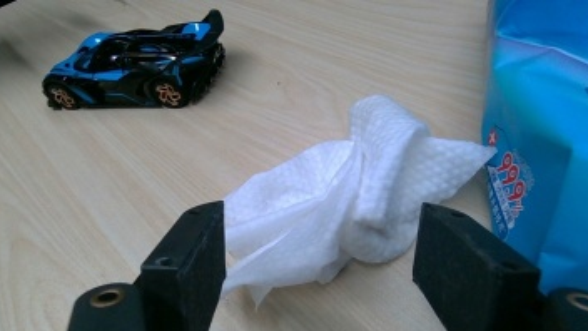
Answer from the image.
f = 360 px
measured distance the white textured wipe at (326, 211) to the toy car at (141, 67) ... 19 centimeters
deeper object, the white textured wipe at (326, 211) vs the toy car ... the toy car
